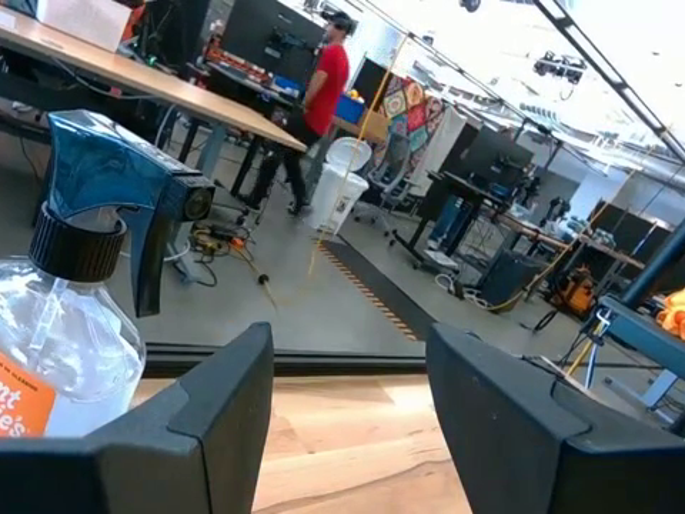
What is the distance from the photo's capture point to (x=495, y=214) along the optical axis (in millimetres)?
5041

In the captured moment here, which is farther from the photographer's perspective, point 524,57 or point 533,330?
point 524,57

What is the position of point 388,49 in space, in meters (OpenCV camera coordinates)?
(0.464, -2.122, 4.781)

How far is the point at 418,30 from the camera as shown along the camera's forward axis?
16.682ft

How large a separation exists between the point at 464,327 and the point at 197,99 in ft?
9.05

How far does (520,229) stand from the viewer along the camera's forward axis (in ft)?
16.52

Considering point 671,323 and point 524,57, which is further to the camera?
point 524,57

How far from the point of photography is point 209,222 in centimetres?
323.4

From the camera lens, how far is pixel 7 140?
9.241 ft

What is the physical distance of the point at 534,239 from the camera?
513.3 centimetres

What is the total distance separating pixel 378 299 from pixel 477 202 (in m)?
1.95

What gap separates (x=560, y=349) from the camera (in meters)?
4.56

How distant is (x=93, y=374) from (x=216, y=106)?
2200 millimetres

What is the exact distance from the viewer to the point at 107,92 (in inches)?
79.17

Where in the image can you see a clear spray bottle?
(34,359)

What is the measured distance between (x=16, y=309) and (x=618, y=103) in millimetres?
6065

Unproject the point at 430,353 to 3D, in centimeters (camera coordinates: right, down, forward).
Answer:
(1.9, 2.2, 10.6)
